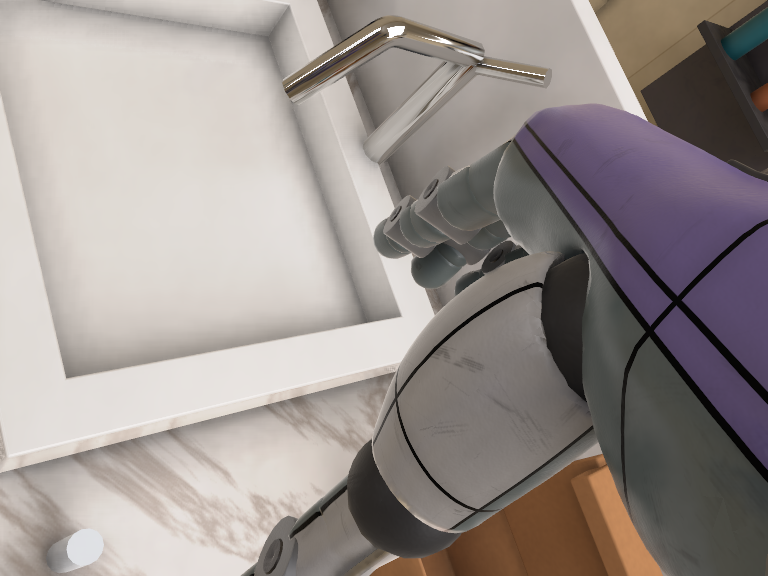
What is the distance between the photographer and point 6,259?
1.355 feet

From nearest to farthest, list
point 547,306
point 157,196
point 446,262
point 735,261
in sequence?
point 735,261 < point 547,306 < point 446,262 < point 157,196

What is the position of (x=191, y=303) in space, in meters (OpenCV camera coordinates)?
(-0.155, 0.012, 0.529)

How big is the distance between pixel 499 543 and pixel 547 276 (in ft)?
1.627

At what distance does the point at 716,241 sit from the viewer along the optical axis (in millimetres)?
70

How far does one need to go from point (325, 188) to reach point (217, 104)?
0.129 metres

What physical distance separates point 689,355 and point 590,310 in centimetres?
1.7

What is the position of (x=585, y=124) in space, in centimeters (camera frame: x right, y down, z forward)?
(3.5, -2.8, 11.3)

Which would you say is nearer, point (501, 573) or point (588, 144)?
point (588, 144)

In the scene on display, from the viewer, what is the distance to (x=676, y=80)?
2.047 m

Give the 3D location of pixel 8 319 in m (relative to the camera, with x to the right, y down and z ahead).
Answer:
(-0.228, 0.019, 0.400)

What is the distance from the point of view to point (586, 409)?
0.088 metres

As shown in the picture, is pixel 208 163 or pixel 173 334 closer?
pixel 173 334

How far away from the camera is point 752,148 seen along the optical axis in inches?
74.97

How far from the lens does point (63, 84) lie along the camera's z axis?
0.540 m

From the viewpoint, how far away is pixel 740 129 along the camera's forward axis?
1923mm

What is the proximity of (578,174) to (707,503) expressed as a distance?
55mm

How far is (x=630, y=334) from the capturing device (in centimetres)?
7.1

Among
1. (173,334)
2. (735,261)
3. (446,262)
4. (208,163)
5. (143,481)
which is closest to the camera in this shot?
(735,261)

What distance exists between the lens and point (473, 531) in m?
0.558

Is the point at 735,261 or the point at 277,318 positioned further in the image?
the point at 277,318

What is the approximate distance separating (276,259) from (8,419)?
0.873 feet

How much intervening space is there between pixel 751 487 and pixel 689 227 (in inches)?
1.17
